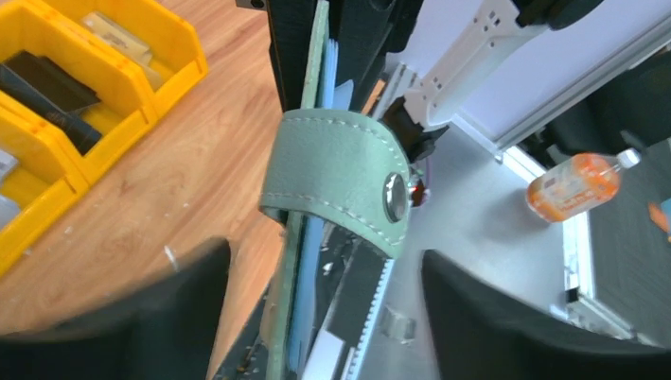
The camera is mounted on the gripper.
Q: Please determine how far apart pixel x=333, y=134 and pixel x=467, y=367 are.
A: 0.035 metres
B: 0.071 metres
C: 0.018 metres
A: B
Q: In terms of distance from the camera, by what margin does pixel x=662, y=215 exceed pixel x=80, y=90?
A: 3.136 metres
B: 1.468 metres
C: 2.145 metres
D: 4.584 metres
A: A
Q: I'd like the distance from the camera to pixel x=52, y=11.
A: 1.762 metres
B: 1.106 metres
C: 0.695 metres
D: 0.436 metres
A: D
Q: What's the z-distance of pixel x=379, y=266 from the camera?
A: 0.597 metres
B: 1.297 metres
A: A
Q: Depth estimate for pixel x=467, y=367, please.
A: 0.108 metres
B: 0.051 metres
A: A
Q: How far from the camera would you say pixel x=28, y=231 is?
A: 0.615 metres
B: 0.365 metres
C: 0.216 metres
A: B
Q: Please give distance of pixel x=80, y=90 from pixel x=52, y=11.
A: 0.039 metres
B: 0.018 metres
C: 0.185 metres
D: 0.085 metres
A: D
